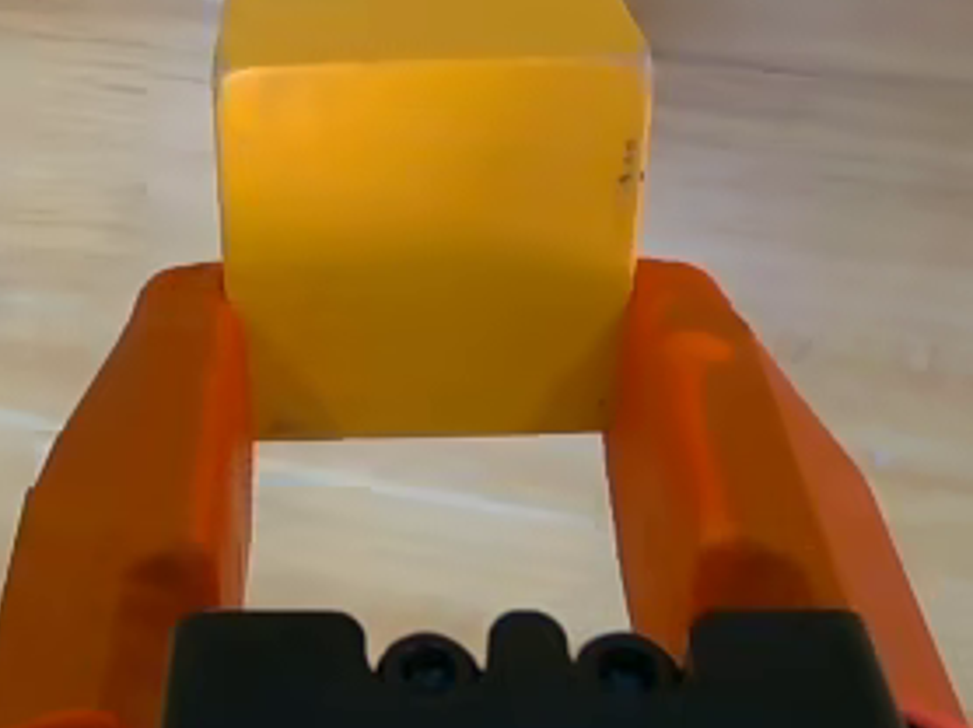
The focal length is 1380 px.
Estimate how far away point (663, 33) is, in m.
0.247
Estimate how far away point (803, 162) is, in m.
0.251
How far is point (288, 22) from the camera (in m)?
0.132
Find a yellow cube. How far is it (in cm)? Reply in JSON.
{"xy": [428, 99], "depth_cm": 12.5}
